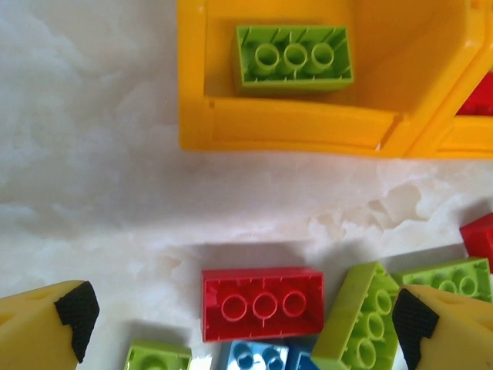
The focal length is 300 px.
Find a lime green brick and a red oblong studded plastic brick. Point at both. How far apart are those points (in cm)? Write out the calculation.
Lime green brick: pixel (146, 354), depth ≈ 15.4 cm
Red oblong studded plastic brick: pixel (250, 304), depth ≈ 15.5 cm
Difference across the image ≈ 5.9 cm
Depth difference = 15.5 − 15.4 = 0.1 cm
Straight-line distance = √(difference across the image² + depth difference²) = √(5.9² + 0.1²) = 5.9 cm
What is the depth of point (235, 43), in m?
0.161
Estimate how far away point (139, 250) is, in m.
0.165
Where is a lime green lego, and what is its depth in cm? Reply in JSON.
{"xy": [358, 337], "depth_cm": 14.9}
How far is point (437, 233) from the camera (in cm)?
20.3
